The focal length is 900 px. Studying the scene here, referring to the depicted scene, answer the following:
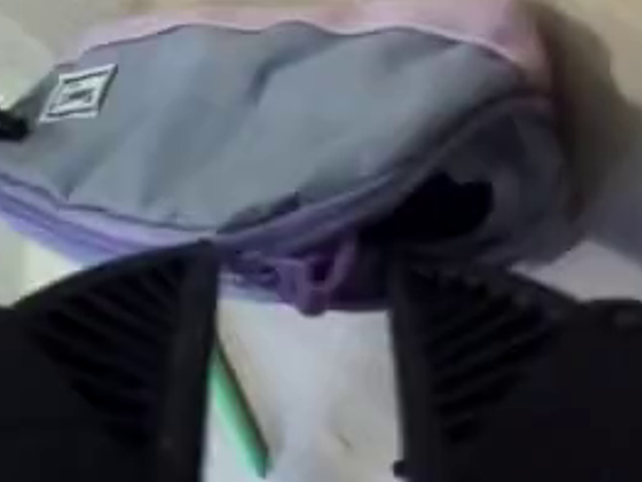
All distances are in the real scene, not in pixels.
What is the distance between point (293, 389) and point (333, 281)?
17.6cm

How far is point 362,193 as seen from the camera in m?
0.21

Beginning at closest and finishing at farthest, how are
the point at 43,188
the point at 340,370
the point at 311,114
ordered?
the point at 311,114
the point at 43,188
the point at 340,370

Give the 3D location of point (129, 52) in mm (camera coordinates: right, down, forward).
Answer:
(-66, -65, 305)

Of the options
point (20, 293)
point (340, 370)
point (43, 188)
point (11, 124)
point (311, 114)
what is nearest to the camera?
point (311, 114)

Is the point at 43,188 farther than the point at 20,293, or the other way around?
the point at 20,293

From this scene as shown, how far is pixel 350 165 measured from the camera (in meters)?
0.22

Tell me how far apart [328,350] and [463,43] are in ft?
0.52

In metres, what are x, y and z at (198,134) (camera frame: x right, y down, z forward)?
(-0.035, -0.030, 0.251)

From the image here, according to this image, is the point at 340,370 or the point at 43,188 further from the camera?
the point at 340,370

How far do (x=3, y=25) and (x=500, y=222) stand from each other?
0.32 meters

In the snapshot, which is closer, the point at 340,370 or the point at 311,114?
the point at 311,114

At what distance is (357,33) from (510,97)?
48mm

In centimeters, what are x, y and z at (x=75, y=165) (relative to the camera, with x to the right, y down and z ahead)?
(-7.6, -2.3, 27.5)

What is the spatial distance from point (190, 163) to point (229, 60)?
4.4 centimetres

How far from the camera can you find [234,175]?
231mm

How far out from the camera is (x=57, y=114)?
0.31 meters

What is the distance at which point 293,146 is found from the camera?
229 millimetres

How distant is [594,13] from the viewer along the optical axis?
23.1 cm

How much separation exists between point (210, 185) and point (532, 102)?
0.279 ft

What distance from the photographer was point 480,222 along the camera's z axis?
0.760ft

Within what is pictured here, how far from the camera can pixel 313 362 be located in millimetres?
362

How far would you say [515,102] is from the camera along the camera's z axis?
22.7 cm
